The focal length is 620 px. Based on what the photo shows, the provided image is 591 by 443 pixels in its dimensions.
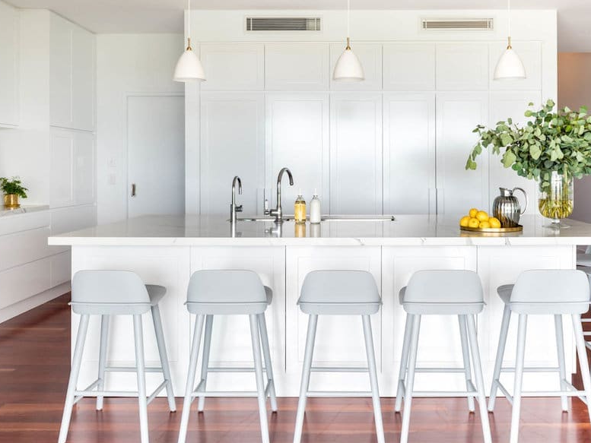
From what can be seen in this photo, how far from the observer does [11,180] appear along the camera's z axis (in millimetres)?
5542

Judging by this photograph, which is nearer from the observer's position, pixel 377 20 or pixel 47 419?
pixel 47 419

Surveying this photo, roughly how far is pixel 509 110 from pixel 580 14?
111cm

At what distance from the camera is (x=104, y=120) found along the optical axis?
21.2 ft

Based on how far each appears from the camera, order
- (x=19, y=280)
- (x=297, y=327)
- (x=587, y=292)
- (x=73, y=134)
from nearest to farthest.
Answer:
(x=587, y=292) → (x=297, y=327) → (x=19, y=280) → (x=73, y=134)

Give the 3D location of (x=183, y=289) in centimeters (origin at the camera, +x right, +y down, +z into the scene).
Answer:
(-58, 35, 321)

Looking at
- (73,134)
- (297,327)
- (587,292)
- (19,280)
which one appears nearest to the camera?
(587,292)

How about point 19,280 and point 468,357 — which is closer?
point 468,357

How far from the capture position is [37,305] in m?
5.51

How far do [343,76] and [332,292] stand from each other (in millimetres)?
1582

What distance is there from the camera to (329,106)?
569 cm

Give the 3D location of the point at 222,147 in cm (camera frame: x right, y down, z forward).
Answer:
(-68, -69, 575)

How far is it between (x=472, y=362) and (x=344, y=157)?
10.3ft

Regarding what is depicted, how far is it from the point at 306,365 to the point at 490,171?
3.65 meters

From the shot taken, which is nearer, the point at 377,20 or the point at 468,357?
the point at 468,357

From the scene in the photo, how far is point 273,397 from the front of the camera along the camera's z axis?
119 inches

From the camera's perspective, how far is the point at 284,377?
10.6 ft

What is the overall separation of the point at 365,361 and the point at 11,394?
6.17 feet

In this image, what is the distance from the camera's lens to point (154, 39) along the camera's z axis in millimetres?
6355

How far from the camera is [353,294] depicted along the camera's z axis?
8.80 ft

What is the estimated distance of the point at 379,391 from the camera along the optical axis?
325 centimetres

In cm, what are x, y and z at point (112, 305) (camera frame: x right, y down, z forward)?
(-79, 36, 269)

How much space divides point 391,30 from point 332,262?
319 cm
